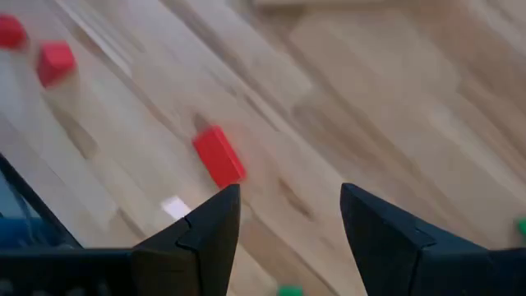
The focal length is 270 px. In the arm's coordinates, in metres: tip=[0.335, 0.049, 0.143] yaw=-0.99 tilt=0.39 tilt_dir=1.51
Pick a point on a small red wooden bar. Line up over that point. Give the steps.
Small red wooden bar: at (219, 156)
Spot straight below the gripper: (330, 149)
Offset right in the image ≈ -0.109 m
Offset up in the image ≈ -0.010 m
Image right, in the arm's axes = (cos(yaw), sin(yaw)) = (cos(-0.99), sin(-0.99)) = (0.549, -0.836)
Image up, in the arm's axes = (-sin(yaw), cos(yaw)) = (0.836, 0.549)
Move = offset right × image right + offset up × image up = -0.109 × (0.549, -0.836) + (-0.010) × (0.836, 0.549) = (-0.068, 0.086) m
New position = tip + move = (0.335, 0.049) + (-0.068, 0.086) = (0.267, 0.135) m
Length of the move = √((-0.068)² + 0.086²) = 0.110 m
Lined up before the move (within 0.02 m)? 0.110 ≥ 0.02, so no
